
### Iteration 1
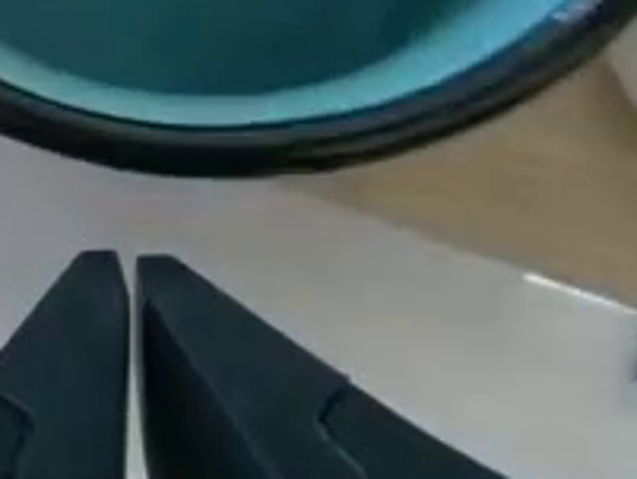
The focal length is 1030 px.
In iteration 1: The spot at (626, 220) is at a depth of 20.8 cm.
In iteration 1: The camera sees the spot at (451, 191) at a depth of 20.2 cm.

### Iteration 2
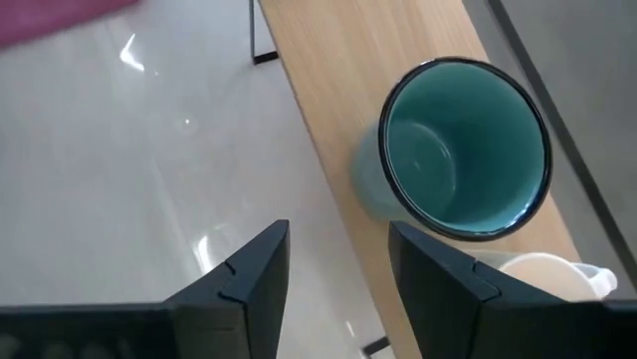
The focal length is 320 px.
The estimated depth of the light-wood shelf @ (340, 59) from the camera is 29.0 cm.
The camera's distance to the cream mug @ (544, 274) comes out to 20.0 cm.
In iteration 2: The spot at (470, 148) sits 25.4 cm from the camera.

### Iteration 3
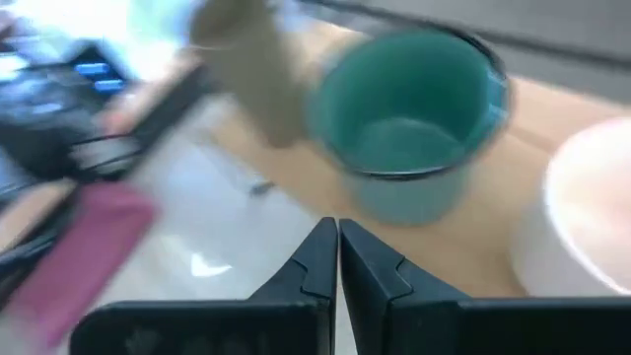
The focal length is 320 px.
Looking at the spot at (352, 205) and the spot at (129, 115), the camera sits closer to the spot at (352, 205).
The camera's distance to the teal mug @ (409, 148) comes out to 24.9 cm.
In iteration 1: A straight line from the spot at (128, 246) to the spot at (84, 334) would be 25.9 cm long.
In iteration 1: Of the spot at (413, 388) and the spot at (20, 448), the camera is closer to the spot at (20, 448).
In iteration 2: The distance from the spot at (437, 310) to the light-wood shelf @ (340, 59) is 25.5 cm.
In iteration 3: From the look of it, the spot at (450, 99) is 21.6 cm from the camera.
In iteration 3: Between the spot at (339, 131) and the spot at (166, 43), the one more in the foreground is the spot at (339, 131).
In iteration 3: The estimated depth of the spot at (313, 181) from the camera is 27.2 cm.
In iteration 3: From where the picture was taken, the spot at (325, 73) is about 19.8 cm away.
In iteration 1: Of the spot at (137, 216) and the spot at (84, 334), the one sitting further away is the spot at (137, 216).
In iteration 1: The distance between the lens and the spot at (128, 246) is 33.8 cm.
